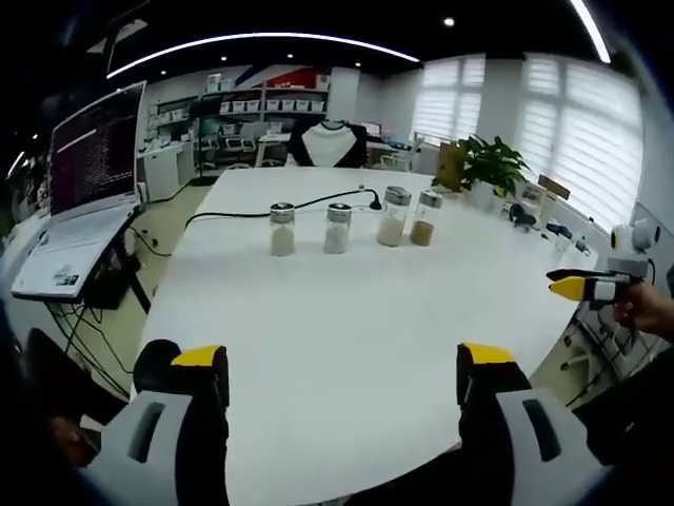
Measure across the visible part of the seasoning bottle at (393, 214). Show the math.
Physical span ≈ 12.8 cm
Edges: (388, 244), (399, 186)
Span in pixels = √((399 - 388)² + (244 - 186)²) = 59 px
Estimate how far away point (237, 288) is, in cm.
31.6
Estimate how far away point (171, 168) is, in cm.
229.8
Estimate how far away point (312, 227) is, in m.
0.518
